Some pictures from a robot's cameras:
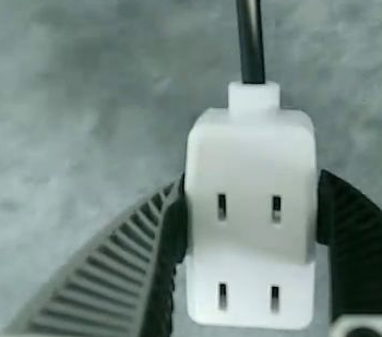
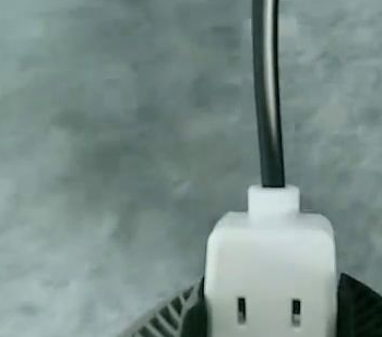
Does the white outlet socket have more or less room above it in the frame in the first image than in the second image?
Less
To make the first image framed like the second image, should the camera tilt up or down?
Up
